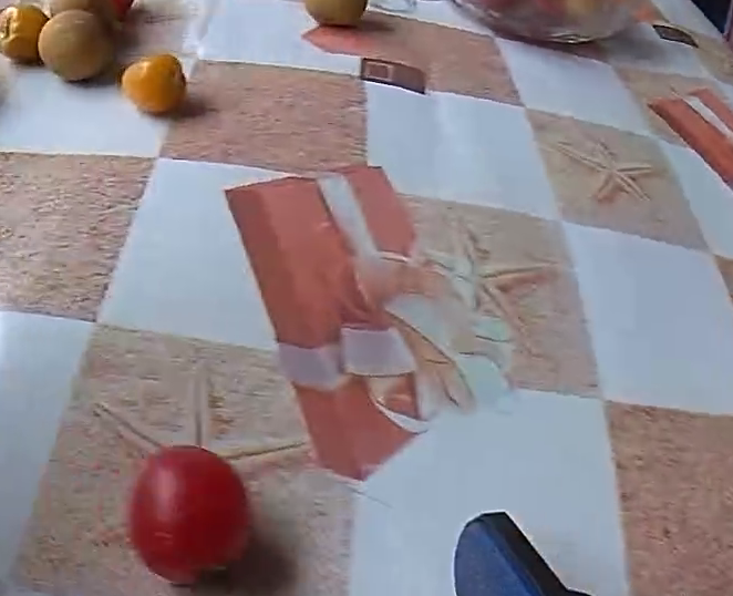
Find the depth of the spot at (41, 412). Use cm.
13.3 centimetres.
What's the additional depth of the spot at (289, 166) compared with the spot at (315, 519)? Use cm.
7.3 centimetres.
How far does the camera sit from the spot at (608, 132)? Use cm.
25.8 centimetres.
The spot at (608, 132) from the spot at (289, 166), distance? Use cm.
13.7 centimetres.
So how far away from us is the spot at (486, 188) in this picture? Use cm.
21.6 centimetres.
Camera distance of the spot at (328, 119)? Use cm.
22.5 centimetres.
